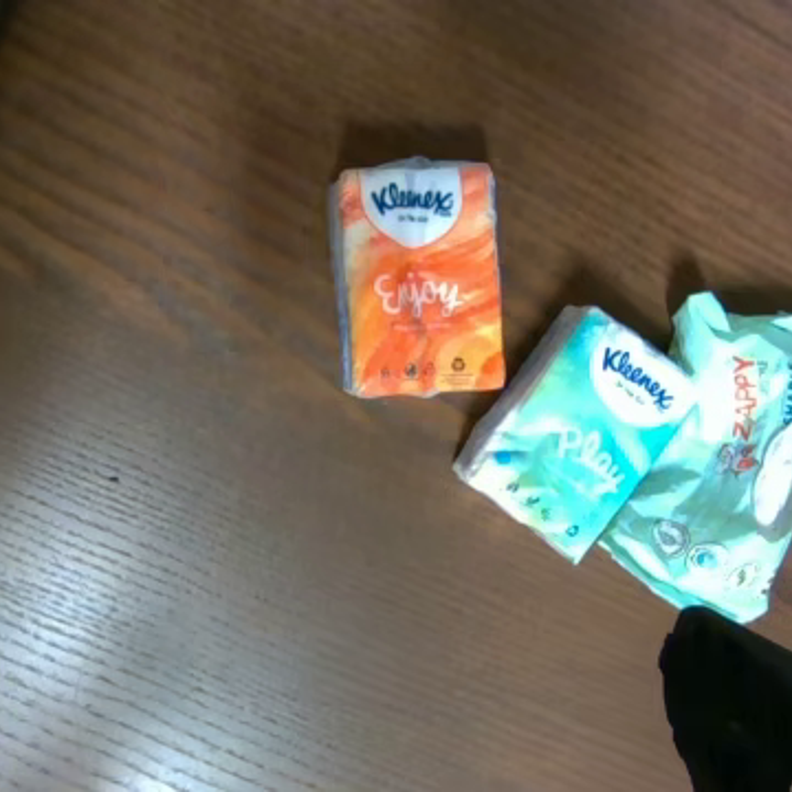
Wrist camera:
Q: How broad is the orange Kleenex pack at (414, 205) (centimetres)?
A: 5.4 cm
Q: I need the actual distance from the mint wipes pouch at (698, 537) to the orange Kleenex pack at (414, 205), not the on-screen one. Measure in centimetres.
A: 15.1 cm
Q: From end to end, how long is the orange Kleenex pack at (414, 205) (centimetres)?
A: 7.6 cm
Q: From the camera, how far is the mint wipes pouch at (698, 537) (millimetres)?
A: 247 mm
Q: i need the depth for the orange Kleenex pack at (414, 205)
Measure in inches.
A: 9.0 in
